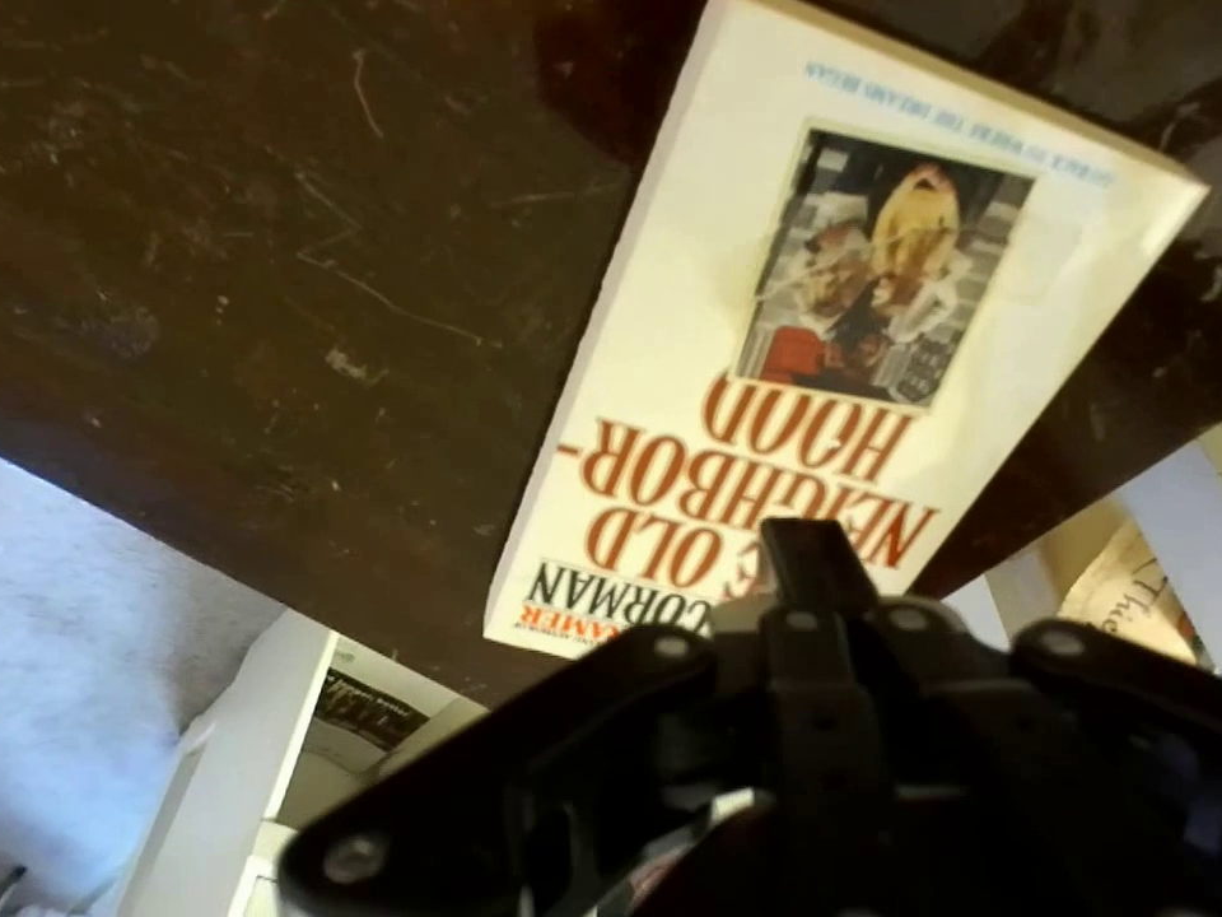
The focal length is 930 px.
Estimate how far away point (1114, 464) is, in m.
0.250
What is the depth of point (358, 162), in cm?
20.1
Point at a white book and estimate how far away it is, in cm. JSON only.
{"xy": [896, 233], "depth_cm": 19.4}
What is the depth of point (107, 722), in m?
1.643
